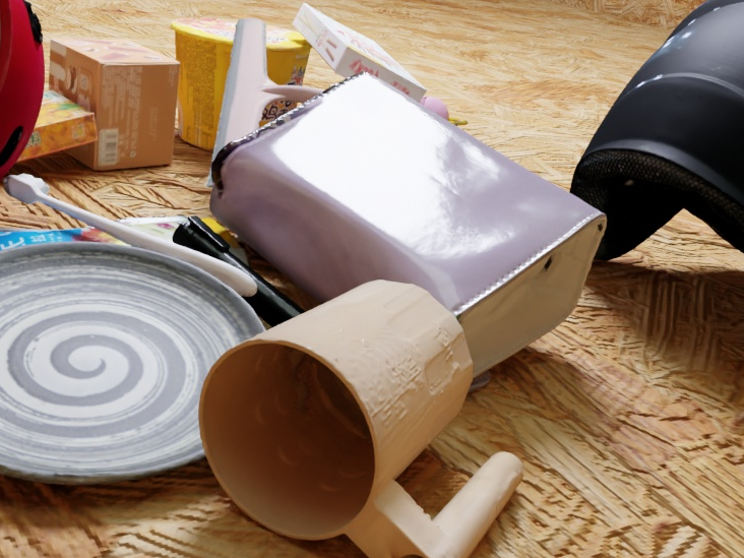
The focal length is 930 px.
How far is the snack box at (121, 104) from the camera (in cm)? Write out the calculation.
Edges: (113, 40), (113, 169)
Actual size ≈ 11.3 cm
Size in pixels = 169 - 40 = 129 px
Distance = focal length · actual size / size in pixels = 930 · 11.3 / 129 = 81.5 cm
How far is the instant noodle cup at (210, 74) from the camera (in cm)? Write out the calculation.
Edges: (175, 55), (310, 55)
Actual size ≈ 13.1 cm
Size in pixels = 310 - 175 = 135 px
Distance = focal length · actual size / size in pixels = 930 · 13.1 / 135 = 90.2 cm
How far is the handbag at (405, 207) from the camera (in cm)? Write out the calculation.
Edges: (243, 137), (560, 324)
Actual size ≈ 22.1 cm
Size in pixels = √((560 - 243)² + (324 - 137)²) = 368 px
Distance = focal length · actual size / size in pixels = 930 · 22.1 / 368 = 55.9 cm
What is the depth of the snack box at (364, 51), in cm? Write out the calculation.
Edges: (293, 21), (424, 95)
Actual size ≈ 13.6 cm
Size in pixels = √((424 - 293)² + (95 - 21)²) = 150 px
Distance = focal length · actual size / size in pixels = 930 · 13.6 / 150 = 84.3 cm
